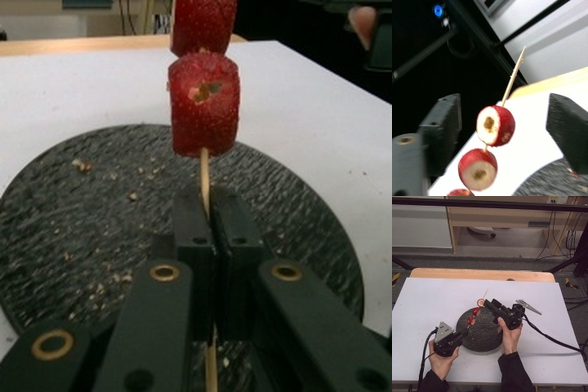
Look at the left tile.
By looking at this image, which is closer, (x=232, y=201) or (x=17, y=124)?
(x=232, y=201)

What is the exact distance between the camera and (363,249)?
260 millimetres

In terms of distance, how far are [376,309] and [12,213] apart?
220 millimetres

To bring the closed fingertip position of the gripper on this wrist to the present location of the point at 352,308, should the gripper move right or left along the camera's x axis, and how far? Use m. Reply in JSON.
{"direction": "right", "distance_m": 0.080}

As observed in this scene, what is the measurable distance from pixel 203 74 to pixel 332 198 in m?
0.236

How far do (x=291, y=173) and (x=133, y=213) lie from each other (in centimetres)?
12.4

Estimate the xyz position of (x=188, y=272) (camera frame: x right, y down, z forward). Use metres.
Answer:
(-0.002, 0.015, 0.072)

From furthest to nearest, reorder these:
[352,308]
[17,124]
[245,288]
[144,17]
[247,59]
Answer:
1. [144,17]
2. [247,59]
3. [17,124]
4. [352,308]
5. [245,288]

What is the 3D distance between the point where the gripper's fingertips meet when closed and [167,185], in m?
0.137

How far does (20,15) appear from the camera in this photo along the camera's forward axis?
52.25 inches

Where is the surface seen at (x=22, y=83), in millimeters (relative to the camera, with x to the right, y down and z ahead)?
(-168, -108, 329)

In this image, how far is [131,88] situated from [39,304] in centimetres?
26.8

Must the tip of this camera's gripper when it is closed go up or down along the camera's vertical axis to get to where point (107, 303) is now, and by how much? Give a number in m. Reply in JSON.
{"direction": "down", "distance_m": 0.045}

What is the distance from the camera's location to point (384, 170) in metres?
0.350

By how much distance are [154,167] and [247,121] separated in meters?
0.149

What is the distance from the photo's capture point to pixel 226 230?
3.28 inches

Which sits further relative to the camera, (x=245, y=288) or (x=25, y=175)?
(x=25, y=175)

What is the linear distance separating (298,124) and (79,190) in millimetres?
256

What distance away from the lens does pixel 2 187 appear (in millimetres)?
226

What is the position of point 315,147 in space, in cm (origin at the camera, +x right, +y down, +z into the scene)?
(11.7, -4.7, 35.7)

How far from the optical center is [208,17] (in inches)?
4.01

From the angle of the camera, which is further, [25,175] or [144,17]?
[144,17]

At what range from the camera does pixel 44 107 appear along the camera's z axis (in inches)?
12.13

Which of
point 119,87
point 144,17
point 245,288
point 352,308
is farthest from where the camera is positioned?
point 144,17

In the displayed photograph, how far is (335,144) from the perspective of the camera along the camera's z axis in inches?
14.52

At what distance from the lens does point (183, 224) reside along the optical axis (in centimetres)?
8.7

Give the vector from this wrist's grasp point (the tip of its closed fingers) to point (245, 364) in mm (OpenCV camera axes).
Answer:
(21, 67, 45)
